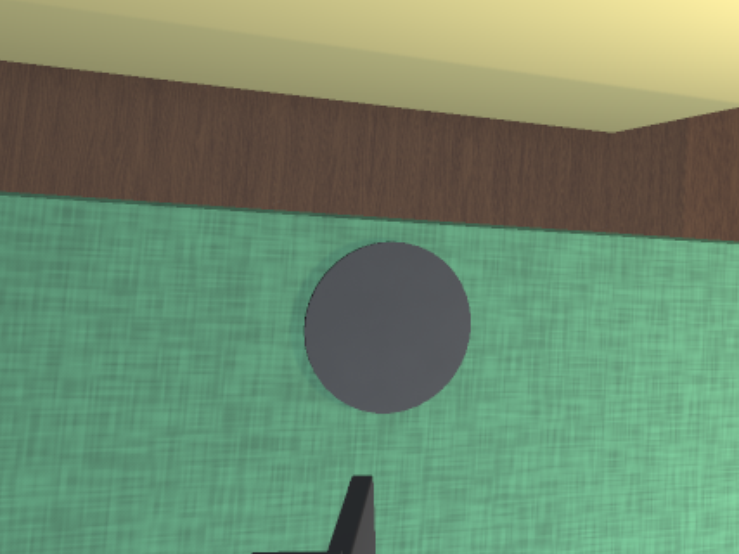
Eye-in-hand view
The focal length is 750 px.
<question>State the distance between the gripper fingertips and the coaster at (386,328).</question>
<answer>About 26.0 centimeters.</answer>
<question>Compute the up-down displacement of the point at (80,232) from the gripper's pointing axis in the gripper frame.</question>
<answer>Up 1.9 centimeters.</answer>
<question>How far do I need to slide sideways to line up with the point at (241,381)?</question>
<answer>Left 14.3 centimeters.</answer>
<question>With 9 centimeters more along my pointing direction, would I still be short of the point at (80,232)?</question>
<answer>Yes.</answer>
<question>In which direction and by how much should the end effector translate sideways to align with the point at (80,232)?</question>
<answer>Left 21.3 centimeters.</answer>
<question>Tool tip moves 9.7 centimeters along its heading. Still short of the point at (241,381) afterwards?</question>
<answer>Yes.</answer>
